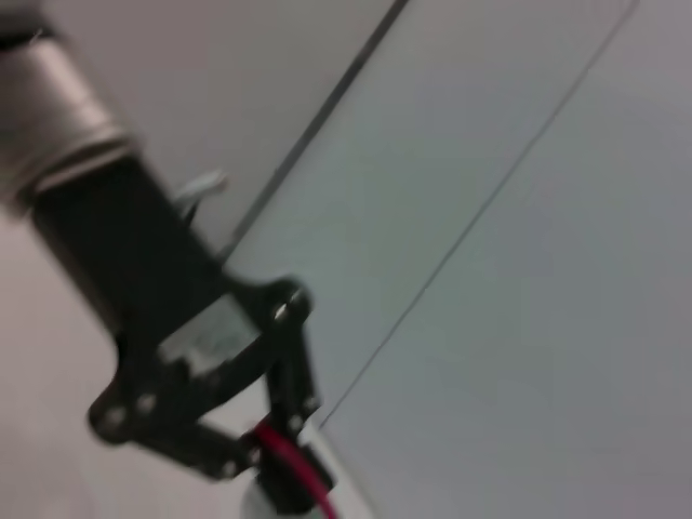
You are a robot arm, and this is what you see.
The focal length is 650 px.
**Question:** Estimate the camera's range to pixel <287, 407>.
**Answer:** Maybe 20.4cm.

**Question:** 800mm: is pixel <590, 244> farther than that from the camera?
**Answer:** no

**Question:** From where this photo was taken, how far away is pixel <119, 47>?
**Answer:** Roughly 59.0cm.

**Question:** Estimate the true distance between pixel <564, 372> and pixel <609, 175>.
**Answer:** Somewhere around 15.4cm.

